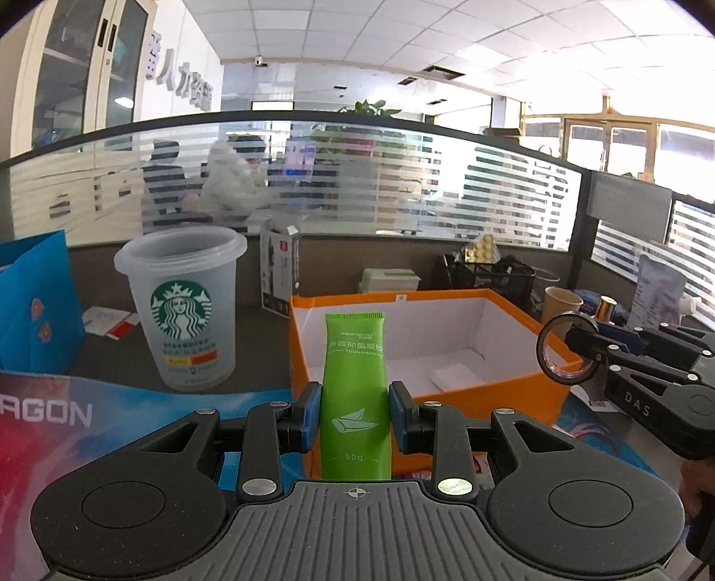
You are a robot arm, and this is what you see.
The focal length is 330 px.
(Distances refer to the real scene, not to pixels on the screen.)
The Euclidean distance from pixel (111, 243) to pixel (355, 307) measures 19.0 inches.
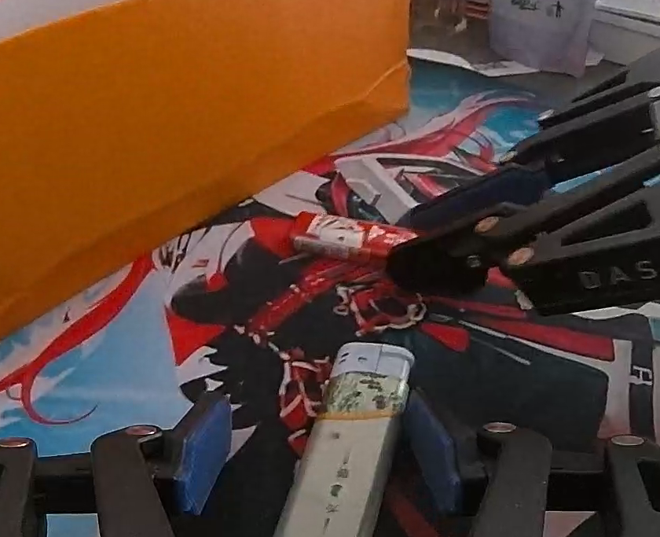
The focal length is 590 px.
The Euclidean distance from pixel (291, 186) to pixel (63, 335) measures 4.9 inches.
